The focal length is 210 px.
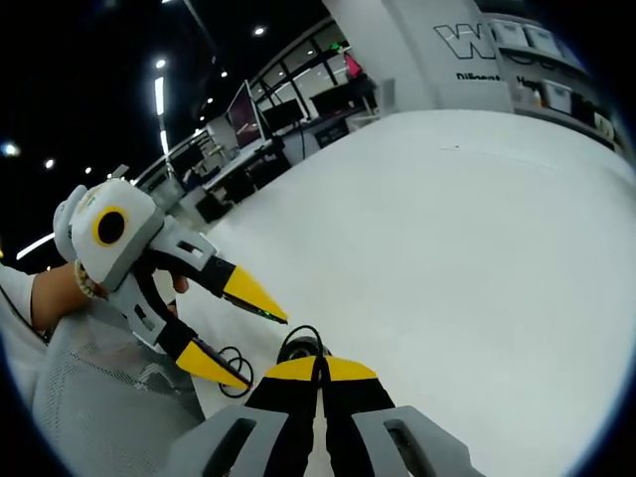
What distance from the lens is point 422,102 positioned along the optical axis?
1137mm

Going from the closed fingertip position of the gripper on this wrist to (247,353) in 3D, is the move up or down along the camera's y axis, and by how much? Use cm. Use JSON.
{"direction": "down", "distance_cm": 3.9}

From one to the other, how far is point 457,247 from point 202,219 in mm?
3478

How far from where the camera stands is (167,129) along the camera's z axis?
9.072 ft

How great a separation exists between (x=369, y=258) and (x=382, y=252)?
1.5 centimetres

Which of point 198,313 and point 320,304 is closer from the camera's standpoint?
point 320,304

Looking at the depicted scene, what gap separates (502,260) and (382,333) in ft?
0.412

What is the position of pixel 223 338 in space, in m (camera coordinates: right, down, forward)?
(-0.113, 0.100, 0.210)

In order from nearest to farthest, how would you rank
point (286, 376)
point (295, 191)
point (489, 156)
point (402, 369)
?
point (286, 376) < point (402, 369) < point (489, 156) < point (295, 191)

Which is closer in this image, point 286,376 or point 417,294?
point 286,376

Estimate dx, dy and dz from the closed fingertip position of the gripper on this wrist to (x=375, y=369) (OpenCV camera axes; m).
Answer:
(0.034, 0.022, 0.004)

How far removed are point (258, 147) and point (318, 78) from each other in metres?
3.101

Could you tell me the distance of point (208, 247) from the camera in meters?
0.138

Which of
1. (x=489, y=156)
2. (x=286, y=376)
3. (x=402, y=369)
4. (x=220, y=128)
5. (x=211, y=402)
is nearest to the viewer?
(x=286, y=376)

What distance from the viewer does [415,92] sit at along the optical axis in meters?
1.120

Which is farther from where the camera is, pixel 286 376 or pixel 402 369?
pixel 402 369

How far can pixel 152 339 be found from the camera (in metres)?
0.100

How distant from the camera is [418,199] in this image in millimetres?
242

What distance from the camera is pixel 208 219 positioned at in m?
2.984

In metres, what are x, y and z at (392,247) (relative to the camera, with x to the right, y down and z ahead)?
(0.072, -0.004, 0.206)

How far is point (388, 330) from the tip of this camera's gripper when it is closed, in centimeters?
5.1

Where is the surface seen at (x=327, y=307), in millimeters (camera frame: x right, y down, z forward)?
(6, 51, 187)

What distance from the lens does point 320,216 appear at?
1.013 ft

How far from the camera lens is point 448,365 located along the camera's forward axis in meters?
0.106

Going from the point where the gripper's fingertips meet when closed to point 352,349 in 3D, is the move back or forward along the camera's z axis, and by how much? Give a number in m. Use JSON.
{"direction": "forward", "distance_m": 0.022}

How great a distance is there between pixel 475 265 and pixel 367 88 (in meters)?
2.132

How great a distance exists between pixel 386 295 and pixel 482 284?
0.279 ft
